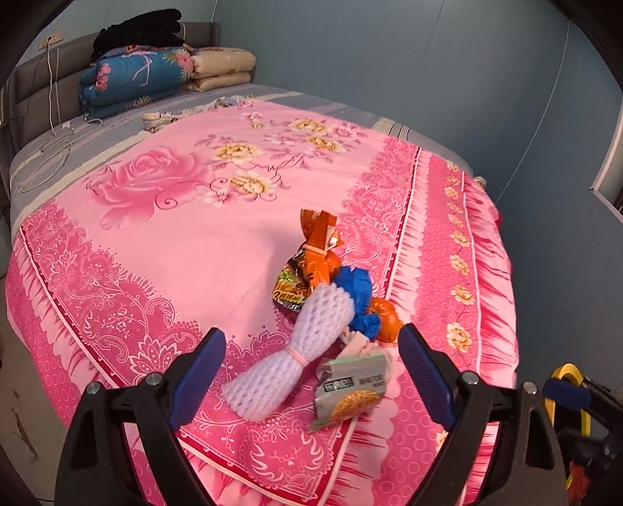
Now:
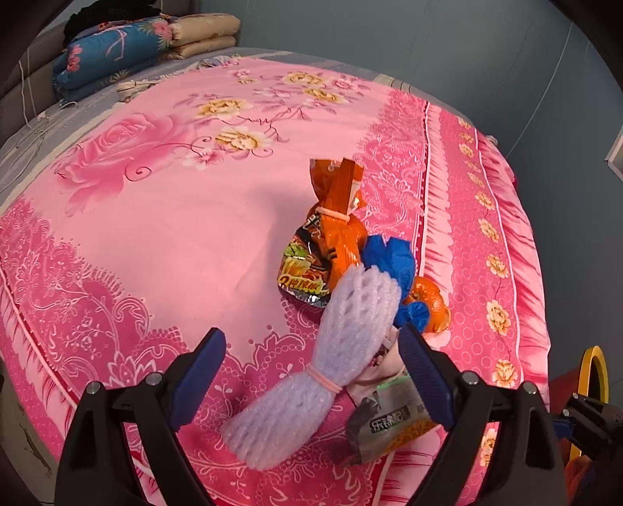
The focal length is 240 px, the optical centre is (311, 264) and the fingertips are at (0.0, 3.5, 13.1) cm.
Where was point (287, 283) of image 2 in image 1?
[279, 296]
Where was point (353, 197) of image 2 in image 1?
[329, 237]
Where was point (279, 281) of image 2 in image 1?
[273, 295]
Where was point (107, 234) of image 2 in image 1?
[141, 249]
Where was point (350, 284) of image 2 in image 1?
[317, 294]
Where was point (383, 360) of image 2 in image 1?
[342, 351]
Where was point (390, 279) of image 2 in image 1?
[344, 292]
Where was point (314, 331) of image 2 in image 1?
[293, 329]
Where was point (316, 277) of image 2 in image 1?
[299, 293]
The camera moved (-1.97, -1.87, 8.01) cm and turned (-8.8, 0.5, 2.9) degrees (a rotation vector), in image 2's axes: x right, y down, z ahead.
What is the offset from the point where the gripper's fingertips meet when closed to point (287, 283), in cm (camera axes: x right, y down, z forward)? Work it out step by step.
In image 1: (279, 296)
Lens distortion: small
Without the rotation = (279, 296) rotated by (8.8, -0.5, -2.9) degrees = (278, 261)
Shift in y = 261 - 283 = -22 px
Pixels from centre = 261 - 264 = -3 px
Depth = (focal length × move down - pixels from centre × move ahead) / shift = (240 × (-1.87) - (-3) × 8.01) / (-22) = (-448.8 - (-24.03)) / (-22) = -424.77 / (-22) = 19.3 cm
Right of the camera = (x - centre x) × depth / focal length = (287 - 311) × 19.3 / 240 = -1.9 cm
Down from the camera = (y - centre y) × depth / focal length = (283 - 264) × 19.3 / 240 = 1.5 cm
From the fingertips = (right, down, depth) - fingertips = (-1.9, 1.5, 19.3) - (0.0, 3.5, 13.1) = (-1.9, -2.0, 6.2) cm
If I closed now, would that point be between the fingertips? no
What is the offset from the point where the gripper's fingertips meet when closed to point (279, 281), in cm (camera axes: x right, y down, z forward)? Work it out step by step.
In image 1: (273, 295)
Lens distortion: small
Without the rotation = (273, 295) rotated by (8.8, -0.5, -2.9) degrees = (272, 260)
Shift in y = 260 - 281 = -21 px
Pixels from centre = 260 - 264 = -4 px
Depth = (focal length × move down - pixels from centre × move ahead) / shift = (240 × (-1.87) - (-4) × 8.01) / (-21) = (-448.8 - (-32.04)) / (-21) = -416.76 / (-21) = 19.8 cm
Right of the camera = (x - centre x) × depth / focal length = (279 - 311) × 19.8 / 240 = -2.6 cm
Down from the camera = (y - centre y) × depth / focal length = (281 - 264) × 19.8 / 240 = 1.4 cm
From the fingertips = (right, down, depth) - fingertips = (-2.6, 1.4, 19.8) - (0.0, 3.5, 13.1) = (-2.6, -2.1, 6.7) cm
If I closed now, would that point be between the fingertips? no
